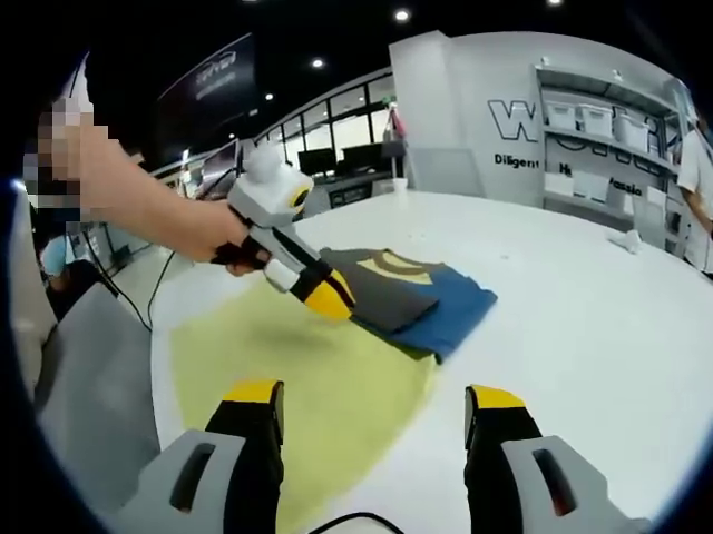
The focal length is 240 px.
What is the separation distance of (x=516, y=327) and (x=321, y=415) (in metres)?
0.24

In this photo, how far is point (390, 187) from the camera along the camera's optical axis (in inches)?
94.85

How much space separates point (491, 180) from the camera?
2.18 metres

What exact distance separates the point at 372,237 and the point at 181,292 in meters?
0.50

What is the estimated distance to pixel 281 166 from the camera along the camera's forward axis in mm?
204

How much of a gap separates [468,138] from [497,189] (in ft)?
2.15

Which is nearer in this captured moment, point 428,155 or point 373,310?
point 373,310

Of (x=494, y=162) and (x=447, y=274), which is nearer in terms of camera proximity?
(x=447, y=274)

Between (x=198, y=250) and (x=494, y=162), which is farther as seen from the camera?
(x=494, y=162)

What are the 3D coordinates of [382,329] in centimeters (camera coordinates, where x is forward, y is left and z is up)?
(27.2, -1.5, -6.0)

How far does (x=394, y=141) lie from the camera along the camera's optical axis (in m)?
2.37

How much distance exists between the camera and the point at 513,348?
21.8 centimetres

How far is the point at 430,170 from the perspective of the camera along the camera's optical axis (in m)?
1.16

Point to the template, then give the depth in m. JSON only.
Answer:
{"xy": [312, 378], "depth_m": 0.223}

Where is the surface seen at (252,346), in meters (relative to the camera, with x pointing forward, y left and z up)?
(0.270, 0.153, -0.088)

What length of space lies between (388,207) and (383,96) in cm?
338.6

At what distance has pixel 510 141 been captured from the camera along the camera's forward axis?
6.009 ft

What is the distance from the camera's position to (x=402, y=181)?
991mm
